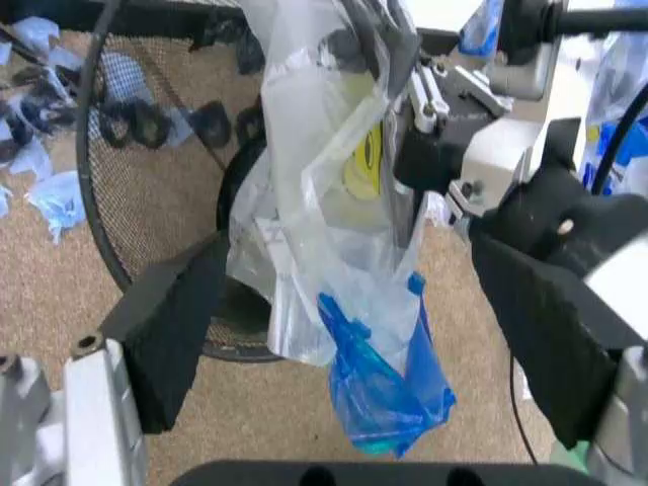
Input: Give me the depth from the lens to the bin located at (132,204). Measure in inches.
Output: About 17.3 inches from the camera.
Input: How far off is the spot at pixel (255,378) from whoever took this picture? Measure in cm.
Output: Roughly 44.9 centimetres from the viewpoint.
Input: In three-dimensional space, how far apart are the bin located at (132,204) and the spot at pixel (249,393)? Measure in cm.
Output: Around 24.7 centimetres, point to point.
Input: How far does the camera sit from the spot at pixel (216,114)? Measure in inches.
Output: That's 20.2 inches.
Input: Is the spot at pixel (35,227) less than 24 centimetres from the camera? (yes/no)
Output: no
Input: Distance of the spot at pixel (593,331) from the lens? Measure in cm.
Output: 7.6 centimetres or so.
